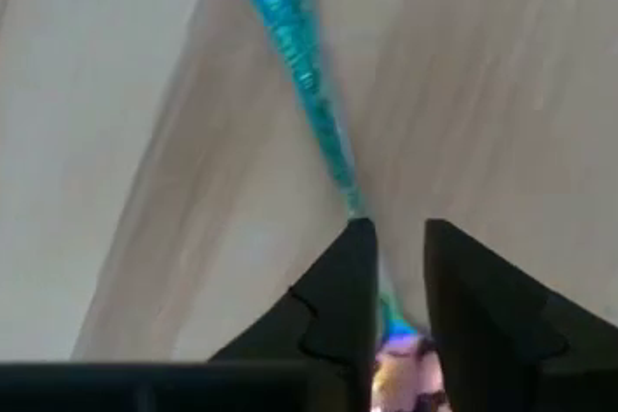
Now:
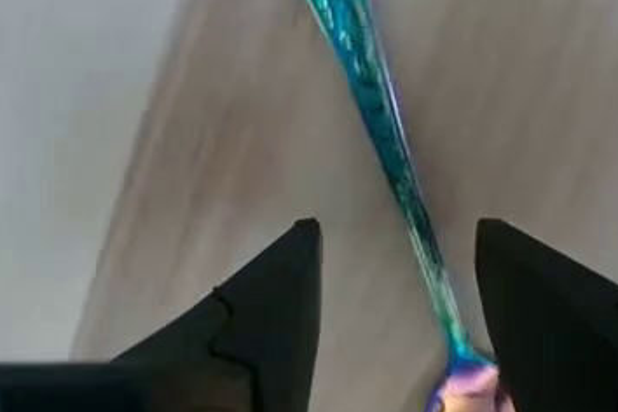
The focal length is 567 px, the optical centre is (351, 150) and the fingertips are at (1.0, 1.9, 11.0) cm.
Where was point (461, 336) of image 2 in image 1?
[395, 309]
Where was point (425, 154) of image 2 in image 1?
[365, 164]
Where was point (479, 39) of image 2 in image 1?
[404, 78]
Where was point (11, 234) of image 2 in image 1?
[40, 228]
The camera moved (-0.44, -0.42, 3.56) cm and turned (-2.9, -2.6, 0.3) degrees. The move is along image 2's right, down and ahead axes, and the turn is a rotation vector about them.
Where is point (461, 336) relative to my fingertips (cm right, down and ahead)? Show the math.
Same point in image 1: (395, 309)
Lens distortion: small
Corrected for the turn = (395, 309) rotated by (2.9, 2.6, -0.3) degrees = (421, 279)
Disparity in y = 279 - 336 = -57 px
Pixels from centre = 279 - 150 = 129 px
Depth = (focal length · move down - pixels from centre · move ahead) / disparity = (567 · (-0.42) - 129 · 3.56) / (-57) = (-238.14 - 459.24) / (-57) = -697.38 / (-57) = 12.2 cm
Right of the camera = (x - centre x) · depth / focal length = (461 - 351) · 12.2 / 567 = 2.4 cm
Down from the camera = (y - centre y) · depth / focal length = (336 - 150) · 12.2 / 567 = 4.0 cm
From the fingertips = (right, down, depth) - fingertips = (2.4, 4.0, 12.2) - (1.0, 1.9, 11.0) = (1.4, 2.1, 1.2) cm
Is that point where the fingertips would close? no
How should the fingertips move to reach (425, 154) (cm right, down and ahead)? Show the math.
Same point in image 1: (365, 164)
Lens distortion: small
Corrected for the turn = (365, 164) rotated by (2.9, 2.6, -0.3) degrees = (391, 135)
Disparity in x = 391 - 425 = -34 px
Pixels from centre = 391 - 351 = 40 px
Depth = (focal length · move right - pixels from centre · move ahead) / disparity = (567 · (-0.44) - 40 · 3.56) / (-34) = (-249.48 - 142.4) / (-34) = -391.88 / (-34) = 11.5 cm
Right of the camera = (x - centre x) · depth / focal length = (425 - 351) · 11.5 / 567 = 1.5 cm
Down from the camera = (y - centre y) · depth / focal length = (154 - 150) · 11.5 / 567 = 0.1 cm
From the fingertips = (right, down, depth) - fingertips = (1.5, 0.1, 11.5) - (1.0, 1.9, 11.0) = (0.5, -1.8, 0.5) cm
Is that point where the fingertips would close? maybe
